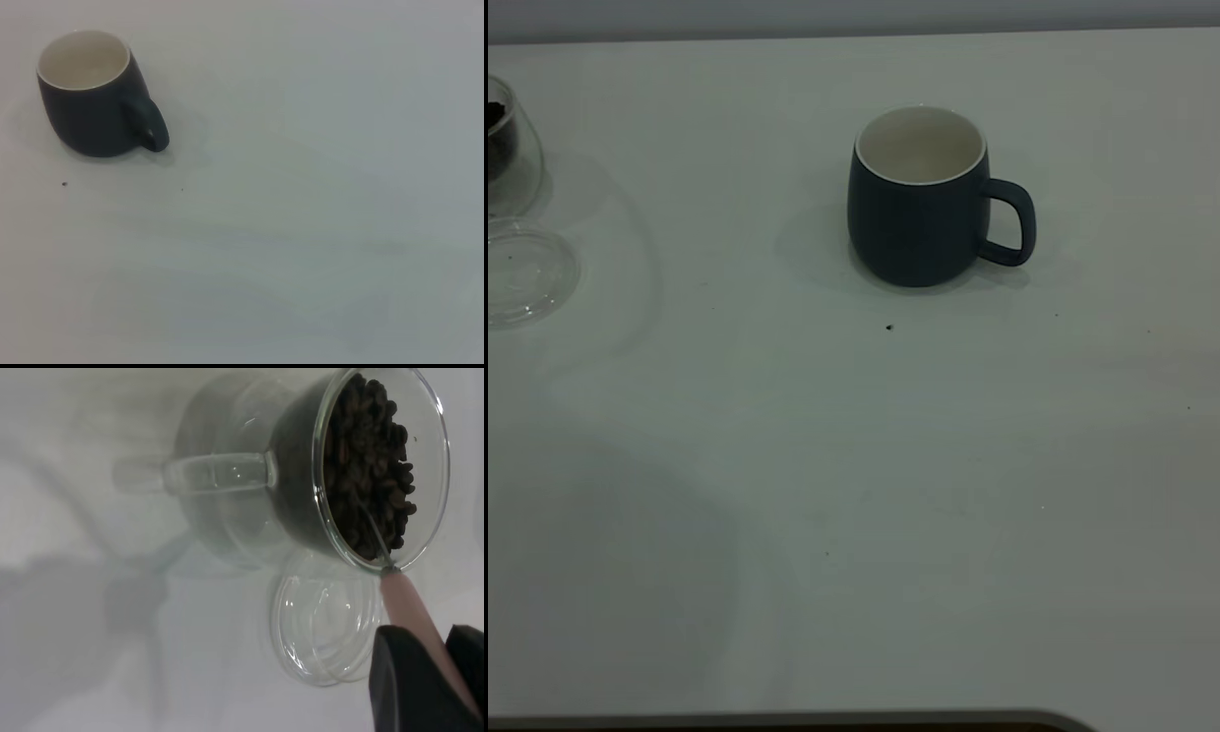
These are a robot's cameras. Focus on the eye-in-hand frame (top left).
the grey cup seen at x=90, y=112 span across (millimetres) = 94
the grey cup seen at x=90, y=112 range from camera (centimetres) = 54
